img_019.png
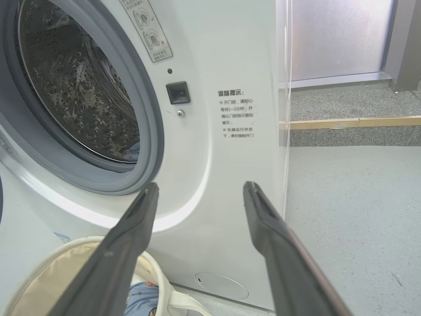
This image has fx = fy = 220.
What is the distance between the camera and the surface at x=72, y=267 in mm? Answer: 449 millimetres, roughly.
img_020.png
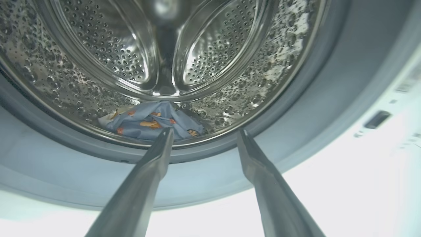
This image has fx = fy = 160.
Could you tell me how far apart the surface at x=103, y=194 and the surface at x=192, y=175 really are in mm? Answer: Straight line: 105 millimetres.
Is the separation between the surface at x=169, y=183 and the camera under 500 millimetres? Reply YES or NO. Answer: YES
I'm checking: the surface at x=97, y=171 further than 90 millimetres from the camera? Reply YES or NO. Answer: YES
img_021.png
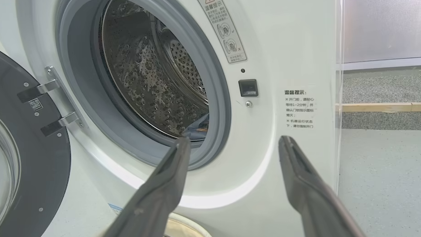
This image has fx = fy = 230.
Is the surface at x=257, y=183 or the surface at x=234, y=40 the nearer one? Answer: I'd say the surface at x=234, y=40.
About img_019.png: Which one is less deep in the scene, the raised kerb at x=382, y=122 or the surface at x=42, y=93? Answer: The surface at x=42, y=93 is closest.
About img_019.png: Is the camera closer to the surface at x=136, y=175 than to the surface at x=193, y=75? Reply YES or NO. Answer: NO
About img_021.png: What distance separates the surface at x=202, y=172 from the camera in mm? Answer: Roughly 414 millimetres from the viewpoint.
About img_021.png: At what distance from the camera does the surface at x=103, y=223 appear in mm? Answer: It's roughly 790 millimetres from the lens.
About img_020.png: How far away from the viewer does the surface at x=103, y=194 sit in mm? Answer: That's 180 millimetres.
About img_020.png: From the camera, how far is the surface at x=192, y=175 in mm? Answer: Around 219 millimetres.
